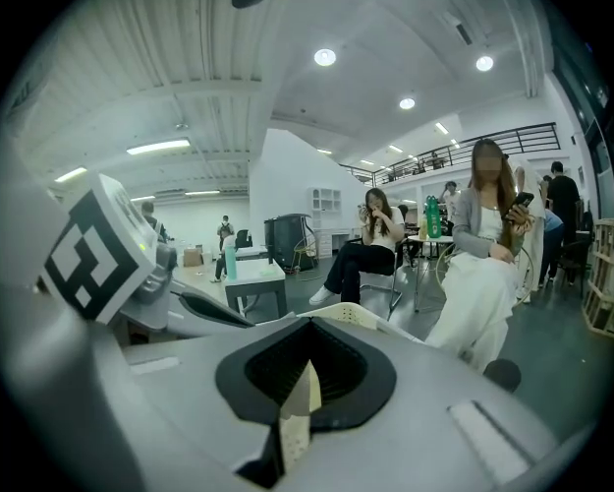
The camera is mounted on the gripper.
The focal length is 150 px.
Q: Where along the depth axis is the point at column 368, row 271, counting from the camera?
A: approximately 3.8ft
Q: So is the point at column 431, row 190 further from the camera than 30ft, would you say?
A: no
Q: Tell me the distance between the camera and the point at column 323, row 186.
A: approximately 13.1ft
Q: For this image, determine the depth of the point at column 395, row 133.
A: approximately 14.3ft
